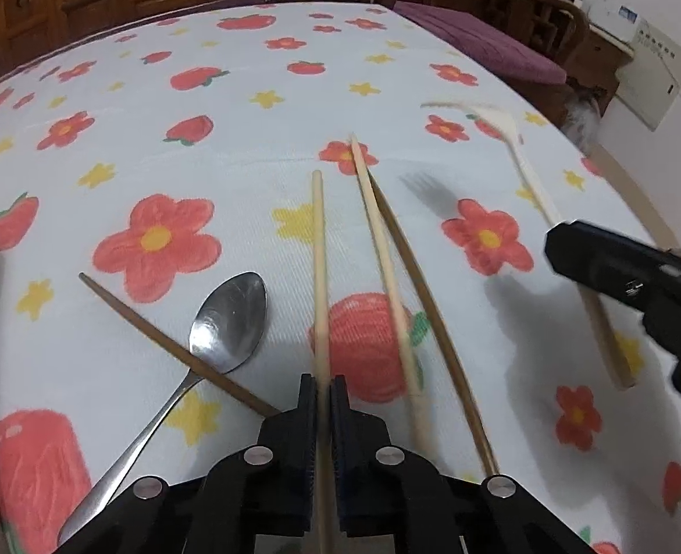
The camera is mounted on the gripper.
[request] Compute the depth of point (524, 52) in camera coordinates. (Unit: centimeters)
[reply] 77.2 centimetres.
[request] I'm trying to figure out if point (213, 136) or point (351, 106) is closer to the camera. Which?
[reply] Point (213, 136).
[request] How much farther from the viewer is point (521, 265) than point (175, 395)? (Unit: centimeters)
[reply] 6.1 centimetres.
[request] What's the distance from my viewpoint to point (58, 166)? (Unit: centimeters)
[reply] 19.1 centimetres.
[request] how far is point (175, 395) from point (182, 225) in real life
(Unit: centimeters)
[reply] 8.9 centimetres.
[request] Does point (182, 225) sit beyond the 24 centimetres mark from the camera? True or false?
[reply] False.
